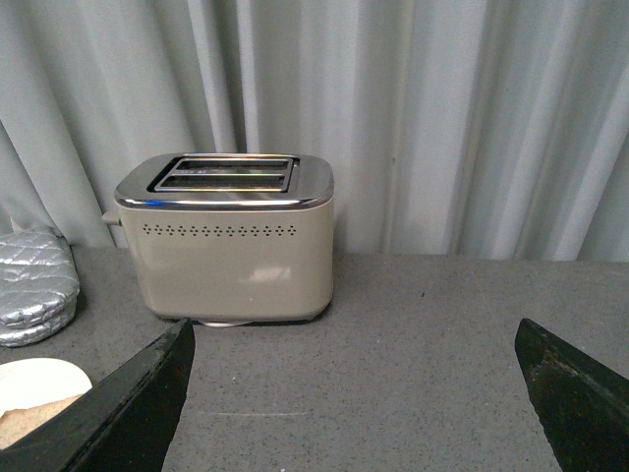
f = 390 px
How far should the fingers shift up or down, in the wrist frame, to be in line with the bread? Report lengths in cm. Number only. Positive means down.
=> +28.3
How far ahead along the tool axis is the bread from the TCP? Report lengths in cm. Number only.
=> 16.8
How far must the jaws travel forward to reach the level of the toaster? Report lengths in cm. Number only.
=> 30.2
Check whether the bread lies right of the TCP.
=> no
distance left right from fingers to the toaster? Report lengths in cm. Number only. Count right as positive.
=> -10.2
